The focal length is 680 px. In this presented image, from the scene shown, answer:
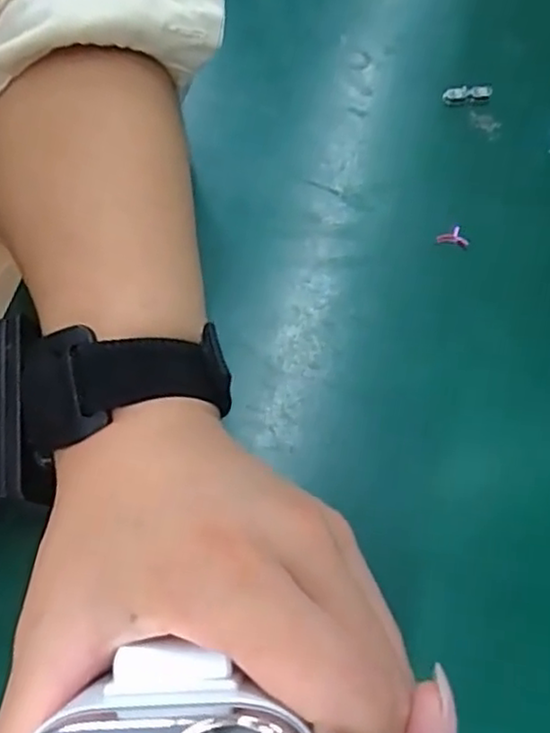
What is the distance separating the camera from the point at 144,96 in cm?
25.5

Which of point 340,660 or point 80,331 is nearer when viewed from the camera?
point 340,660

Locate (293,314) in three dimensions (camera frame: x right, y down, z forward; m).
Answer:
(0.008, -0.023, 0.294)

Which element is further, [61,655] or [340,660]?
[61,655]

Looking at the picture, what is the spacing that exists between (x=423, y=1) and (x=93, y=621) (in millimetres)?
363

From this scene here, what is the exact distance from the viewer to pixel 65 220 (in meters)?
0.23

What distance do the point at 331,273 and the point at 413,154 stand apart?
82 millimetres

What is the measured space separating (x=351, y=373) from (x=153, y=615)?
0.16 m

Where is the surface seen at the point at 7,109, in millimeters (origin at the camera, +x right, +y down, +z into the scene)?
(-96, -92, 240)

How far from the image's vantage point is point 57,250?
233 millimetres

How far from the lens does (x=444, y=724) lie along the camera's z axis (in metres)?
0.16

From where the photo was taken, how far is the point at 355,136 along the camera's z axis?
33.5 cm

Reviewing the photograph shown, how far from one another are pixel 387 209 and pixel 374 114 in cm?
5.8

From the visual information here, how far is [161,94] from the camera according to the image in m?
0.27

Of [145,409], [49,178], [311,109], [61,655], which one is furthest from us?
[311,109]

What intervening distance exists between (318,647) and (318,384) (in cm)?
15.1

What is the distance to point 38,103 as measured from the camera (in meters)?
0.24

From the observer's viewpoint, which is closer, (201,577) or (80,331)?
(201,577)

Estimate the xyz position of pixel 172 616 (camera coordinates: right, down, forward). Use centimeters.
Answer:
(-2.3, 5.7, 15.5)

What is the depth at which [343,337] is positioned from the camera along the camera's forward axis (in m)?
0.30

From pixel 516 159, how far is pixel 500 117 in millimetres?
27

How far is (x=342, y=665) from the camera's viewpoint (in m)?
0.14

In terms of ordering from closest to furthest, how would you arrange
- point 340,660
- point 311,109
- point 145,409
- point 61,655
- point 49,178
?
point 340,660
point 61,655
point 145,409
point 49,178
point 311,109
